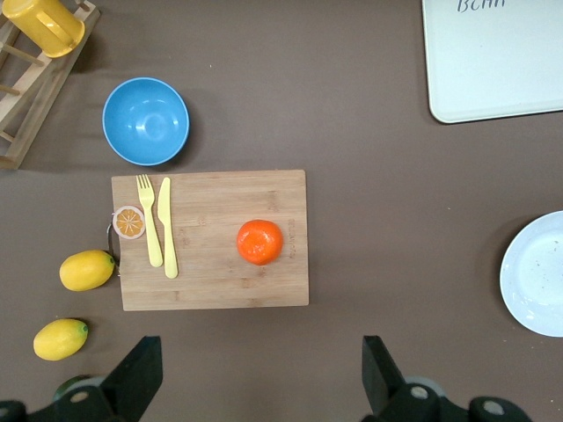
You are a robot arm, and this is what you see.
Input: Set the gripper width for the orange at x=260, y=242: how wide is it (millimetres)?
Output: About 73 millimetres, judging by the image.
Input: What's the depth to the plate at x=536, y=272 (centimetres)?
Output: 60.2 centimetres or so.
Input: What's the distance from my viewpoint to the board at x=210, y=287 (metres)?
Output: I'd say 0.595 metres.
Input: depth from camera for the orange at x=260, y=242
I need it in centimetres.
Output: I'd estimate 52.2 centimetres.
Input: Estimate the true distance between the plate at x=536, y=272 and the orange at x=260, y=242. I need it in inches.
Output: Somewhere around 19.5 inches.
